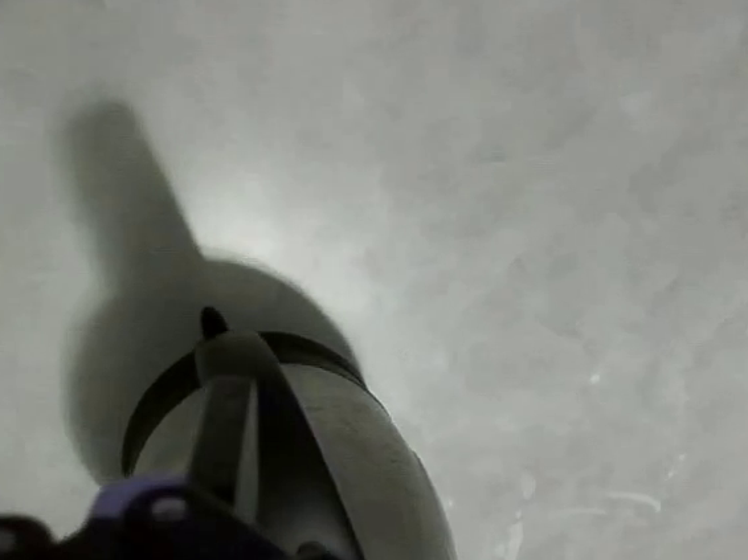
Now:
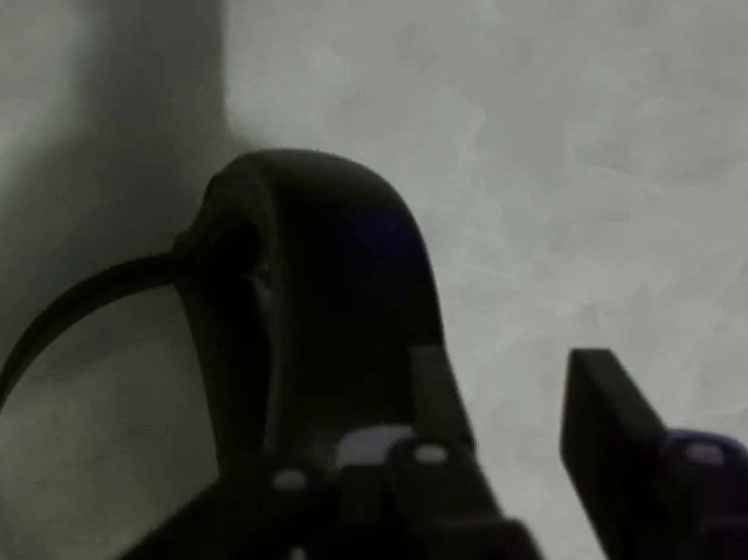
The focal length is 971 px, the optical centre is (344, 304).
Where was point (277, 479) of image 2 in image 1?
on the gripper
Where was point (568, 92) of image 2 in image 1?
[439, 123]
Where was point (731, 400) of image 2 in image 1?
[659, 277]
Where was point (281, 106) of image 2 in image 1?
[235, 224]
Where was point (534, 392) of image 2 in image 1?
[498, 331]
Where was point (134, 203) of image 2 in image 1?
[164, 325]
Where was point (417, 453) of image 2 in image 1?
on the gripper
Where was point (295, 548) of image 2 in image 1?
on the gripper
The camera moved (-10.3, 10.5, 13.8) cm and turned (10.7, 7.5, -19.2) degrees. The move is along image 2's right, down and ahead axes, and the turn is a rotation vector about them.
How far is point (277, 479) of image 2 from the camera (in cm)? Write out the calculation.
Same point in image 1: it moves with the camera, so can't triangulate
Estimated depth ≈ 11.9 cm
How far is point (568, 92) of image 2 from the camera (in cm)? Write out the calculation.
Same point in image 1: (439, 123)
Lens distortion: small
With the camera's turn undone = (439, 123) rotated by (-10.7, -7.5, 19.2) degrees = (336, 323)
Disparity in x = 336 - 568 = -232 px
Pixels from centre = 336 - 344 = -8 px
Depth = (focal length * move right - pixels from centre * move ahead) / disparity = (971 * (-10.3) - (-8) * 13.8) / (-232) = (-10001.3 - (-110.4)) / (-232) = -9890.9 / (-232) = 42.6 cm
